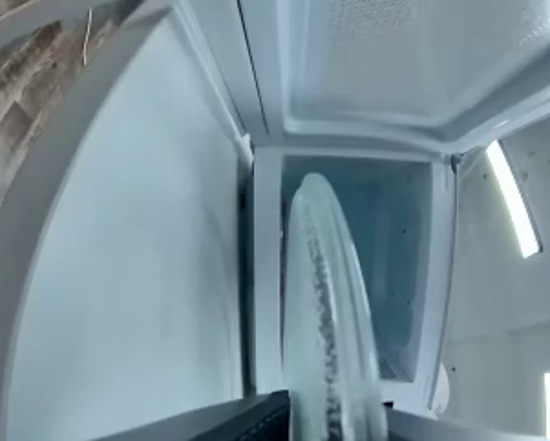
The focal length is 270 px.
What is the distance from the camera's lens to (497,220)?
9.440 feet

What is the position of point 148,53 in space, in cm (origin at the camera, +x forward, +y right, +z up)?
(10.8, -5.5, 7.3)

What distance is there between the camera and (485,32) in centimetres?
10.8

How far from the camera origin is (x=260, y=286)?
0.292 meters

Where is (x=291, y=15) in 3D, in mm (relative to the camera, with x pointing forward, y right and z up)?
(124, 7, 104)

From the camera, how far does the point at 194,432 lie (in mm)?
67

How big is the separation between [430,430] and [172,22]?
199mm

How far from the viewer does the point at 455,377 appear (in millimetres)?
3189

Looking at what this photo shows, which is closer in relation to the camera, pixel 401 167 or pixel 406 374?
pixel 406 374

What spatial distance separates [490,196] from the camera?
3.026m

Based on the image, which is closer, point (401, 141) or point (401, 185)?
point (401, 141)

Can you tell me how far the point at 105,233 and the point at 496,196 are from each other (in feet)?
13.282

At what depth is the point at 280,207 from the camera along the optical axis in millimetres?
293

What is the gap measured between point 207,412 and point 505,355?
394.8 cm

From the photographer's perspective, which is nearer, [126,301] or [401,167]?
[126,301]

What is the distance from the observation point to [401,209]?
1.370 feet

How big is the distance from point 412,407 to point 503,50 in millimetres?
382

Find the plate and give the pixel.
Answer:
(329, 332)
